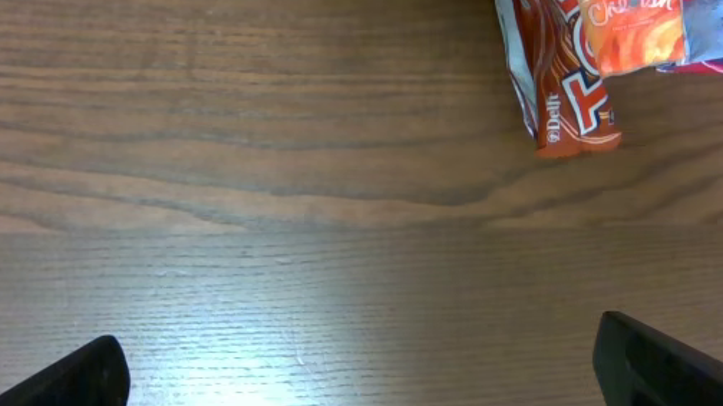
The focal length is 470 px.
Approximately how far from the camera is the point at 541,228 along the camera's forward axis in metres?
0.285

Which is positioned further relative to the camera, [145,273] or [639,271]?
[639,271]

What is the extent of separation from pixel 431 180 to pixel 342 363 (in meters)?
0.122

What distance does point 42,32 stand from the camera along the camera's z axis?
0.237 metres

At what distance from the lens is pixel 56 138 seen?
0.245 m

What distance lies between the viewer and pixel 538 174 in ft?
0.920

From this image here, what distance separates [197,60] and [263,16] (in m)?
0.043

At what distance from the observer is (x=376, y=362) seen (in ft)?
0.933

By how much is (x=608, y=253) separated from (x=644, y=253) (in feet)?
0.079

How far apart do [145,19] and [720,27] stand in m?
0.293

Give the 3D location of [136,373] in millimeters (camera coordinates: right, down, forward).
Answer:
(-131, 100, 267)

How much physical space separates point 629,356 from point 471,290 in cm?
20.2

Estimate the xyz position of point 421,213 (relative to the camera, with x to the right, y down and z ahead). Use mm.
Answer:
(35, 6, 275)

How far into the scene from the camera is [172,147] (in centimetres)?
25.3

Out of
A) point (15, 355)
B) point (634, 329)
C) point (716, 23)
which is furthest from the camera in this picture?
point (15, 355)

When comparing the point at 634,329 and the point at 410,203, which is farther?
the point at 410,203

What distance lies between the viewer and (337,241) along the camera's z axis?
10.69 inches

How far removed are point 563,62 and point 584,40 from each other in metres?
0.014

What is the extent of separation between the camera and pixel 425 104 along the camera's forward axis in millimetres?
267

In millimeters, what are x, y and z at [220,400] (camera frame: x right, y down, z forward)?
(-84, 118, 276)

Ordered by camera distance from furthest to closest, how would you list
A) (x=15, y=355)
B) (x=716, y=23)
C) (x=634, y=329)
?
(x=15, y=355), (x=716, y=23), (x=634, y=329)

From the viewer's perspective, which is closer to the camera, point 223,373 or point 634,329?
point 634,329

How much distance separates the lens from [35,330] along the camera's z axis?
0.844ft
